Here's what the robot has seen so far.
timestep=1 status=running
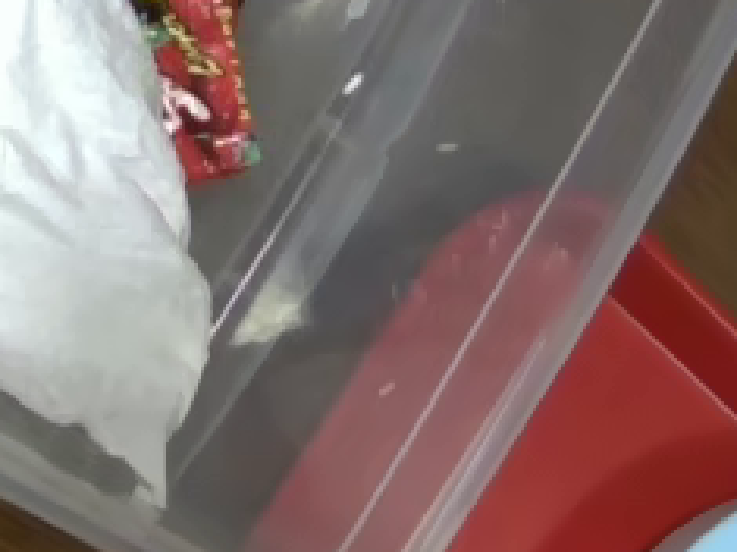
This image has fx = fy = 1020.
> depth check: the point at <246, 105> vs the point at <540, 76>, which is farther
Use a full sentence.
Out of the point at <246, 105> and the point at <540, 76>, the one further from the camera is the point at <246, 105>.
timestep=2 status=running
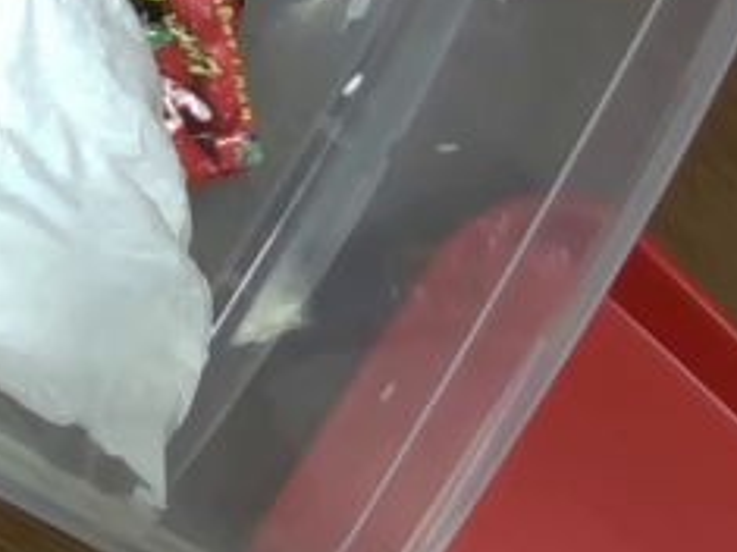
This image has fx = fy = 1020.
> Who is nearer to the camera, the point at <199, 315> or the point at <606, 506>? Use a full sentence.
The point at <199, 315> and the point at <606, 506> differ in depth, and the closer of them is the point at <199, 315>.
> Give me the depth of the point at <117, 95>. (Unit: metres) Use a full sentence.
The estimated depth of the point at <117, 95> from the camera is 0.196 metres.
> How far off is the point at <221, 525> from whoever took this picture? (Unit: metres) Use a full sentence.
Measured from the camera, the point at <221, 525> is 0.253 metres away.
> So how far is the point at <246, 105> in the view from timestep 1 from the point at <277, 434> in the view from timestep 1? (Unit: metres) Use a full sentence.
The distance from the point at <246, 105> in the view from timestep 1 to the point at <277, 434> in the view from timestep 1 is 0.083 metres.
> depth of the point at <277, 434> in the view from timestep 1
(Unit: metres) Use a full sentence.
Judging by eye, the point at <277, 434> in the view from timestep 1 is 0.261 metres from the camera.
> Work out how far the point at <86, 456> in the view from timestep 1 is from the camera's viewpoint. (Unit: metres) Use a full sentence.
The point at <86, 456> in the view from timestep 1 appears at a camera distance of 0.189 metres.
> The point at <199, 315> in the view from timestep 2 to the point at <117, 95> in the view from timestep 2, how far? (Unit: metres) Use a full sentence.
The distance from the point at <199, 315> in the view from timestep 2 to the point at <117, 95> in the view from timestep 2 is 0.045 metres.
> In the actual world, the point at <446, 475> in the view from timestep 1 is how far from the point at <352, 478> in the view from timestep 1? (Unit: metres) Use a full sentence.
Going straight from the point at <446, 475> in the view from timestep 1 to the point at <352, 478> in the view from timestep 1 covers 0.020 metres.
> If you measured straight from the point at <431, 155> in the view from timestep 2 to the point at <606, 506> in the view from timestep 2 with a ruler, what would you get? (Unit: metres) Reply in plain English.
Straight-line distance, the point at <431, 155> in the view from timestep 2 to the point at <606, 506> in the view from timestep 2: 0.127 metres.
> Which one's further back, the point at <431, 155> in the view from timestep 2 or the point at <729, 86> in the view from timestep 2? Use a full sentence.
Measured from the camera, the farther of the point at <431, 155> in the view from timestep 2 and the point at <729, 86> in the view from timestep 2 is the point at <729, 86> in the view from timestep 2.
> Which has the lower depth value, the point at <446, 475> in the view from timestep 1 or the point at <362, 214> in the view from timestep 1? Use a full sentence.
In the depth comparison of the point at <446, 475> in the view from timestep 1 and the point at <362, 214> in the view from timestep 1, the closer one is the point at <446, 475> in the view from timestep 1.
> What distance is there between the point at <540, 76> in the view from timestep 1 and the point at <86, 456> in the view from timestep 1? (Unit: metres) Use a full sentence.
The real-world distance between the point at <540, 76> in the view from timestep 1 and the point at <86, 456> in the view from timestep 1 is approximately 0.119 metres.
